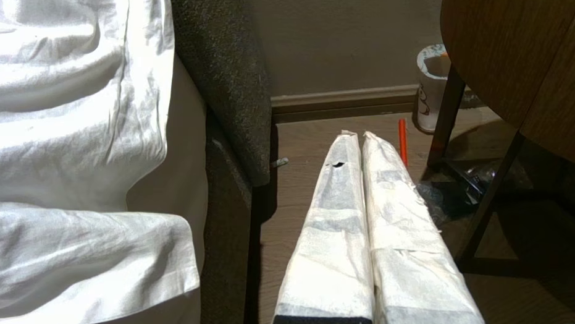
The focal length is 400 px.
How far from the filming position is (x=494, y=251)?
73.9cm

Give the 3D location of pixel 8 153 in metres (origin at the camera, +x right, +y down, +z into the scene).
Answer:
(-0.141, -0.004, 0.216)

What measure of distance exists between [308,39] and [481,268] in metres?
0.559

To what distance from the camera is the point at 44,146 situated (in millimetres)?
231

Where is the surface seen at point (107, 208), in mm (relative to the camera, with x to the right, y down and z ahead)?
(-117, 31, 272)

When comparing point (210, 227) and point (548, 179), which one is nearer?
point (210, 227)

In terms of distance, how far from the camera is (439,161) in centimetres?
80.3

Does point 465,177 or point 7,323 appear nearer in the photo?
point 7,323

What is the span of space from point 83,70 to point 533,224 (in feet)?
2.650

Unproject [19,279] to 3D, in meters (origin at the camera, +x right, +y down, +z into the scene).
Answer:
(-0.131, 0.058, 0.207)

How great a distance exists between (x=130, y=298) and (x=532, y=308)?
2.299 feet

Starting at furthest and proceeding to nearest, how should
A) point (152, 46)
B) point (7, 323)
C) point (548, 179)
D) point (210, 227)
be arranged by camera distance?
1. point (548, 179)
2. point (210, 227)
3. point (152, 46)
4. point (7, 323)

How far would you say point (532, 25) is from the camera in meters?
0.279

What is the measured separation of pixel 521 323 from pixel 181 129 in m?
0.645

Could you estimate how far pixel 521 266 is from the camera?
2.329ft

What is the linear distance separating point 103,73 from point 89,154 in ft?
0.226

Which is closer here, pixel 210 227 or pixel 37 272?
pixel 37 272

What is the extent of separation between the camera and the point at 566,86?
28.3 cm

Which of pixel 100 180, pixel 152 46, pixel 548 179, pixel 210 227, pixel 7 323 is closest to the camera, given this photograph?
pixel 7 323

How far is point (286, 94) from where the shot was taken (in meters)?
0.941

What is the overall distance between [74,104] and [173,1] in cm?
18.6

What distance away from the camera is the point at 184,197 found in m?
0.402

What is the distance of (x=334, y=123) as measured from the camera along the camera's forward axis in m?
0.980
